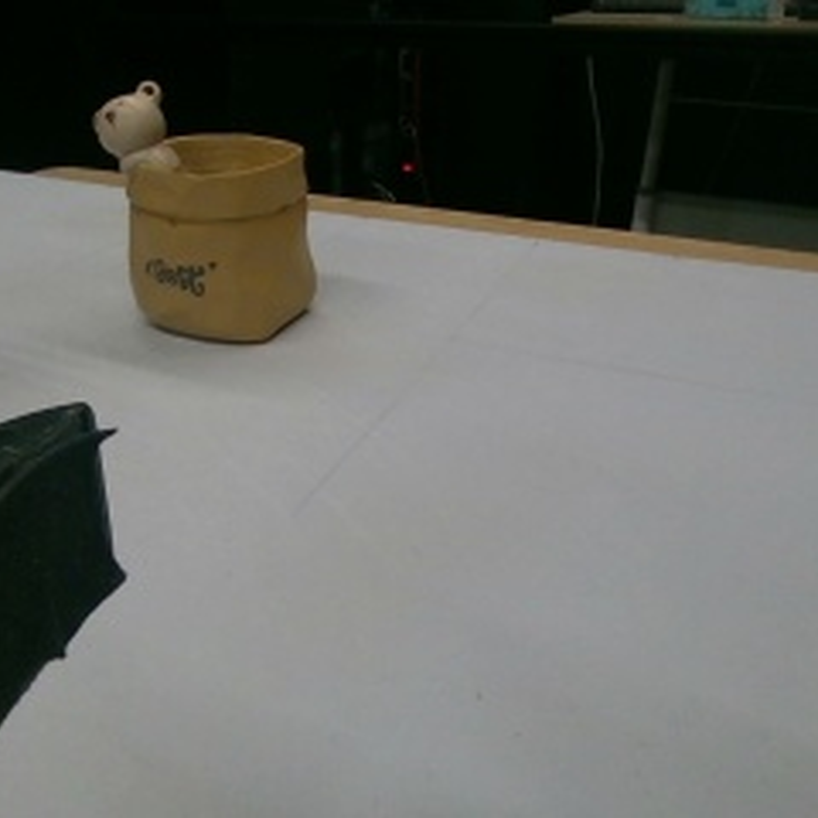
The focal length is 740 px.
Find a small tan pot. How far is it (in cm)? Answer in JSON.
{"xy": [226, 281], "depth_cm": 31.6}
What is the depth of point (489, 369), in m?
0.311
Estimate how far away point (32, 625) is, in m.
0.073
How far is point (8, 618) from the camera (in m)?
0.069
